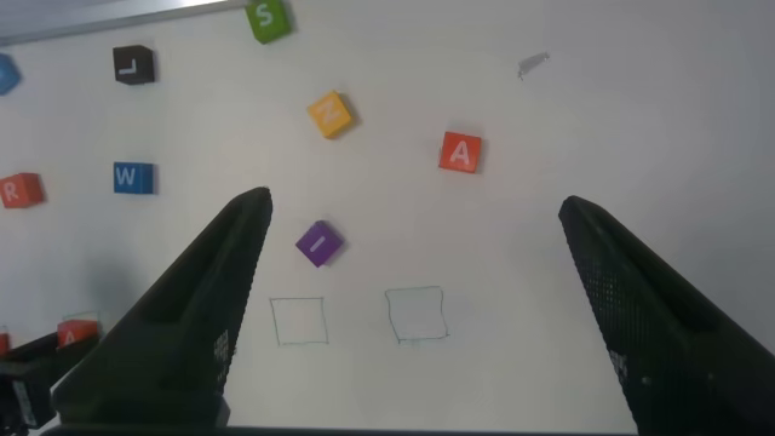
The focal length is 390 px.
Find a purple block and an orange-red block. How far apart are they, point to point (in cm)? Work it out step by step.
Purple block: at (319, 244), depth ≈ 34.4 cm
Orange-red block: at (19, 187), depth ≈ 38.2 cm
Difference in the image plane ≈ 30.6 cm
Depth difference = 38.2 − 34.4 = 3.8 cm
Straight-line distance = √(difference in the image plane² + depth difference²) = √(30.6² + 3.8²) = 30.8 cm
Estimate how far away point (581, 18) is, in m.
0.314
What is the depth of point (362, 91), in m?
0.343
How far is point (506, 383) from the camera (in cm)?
34.7
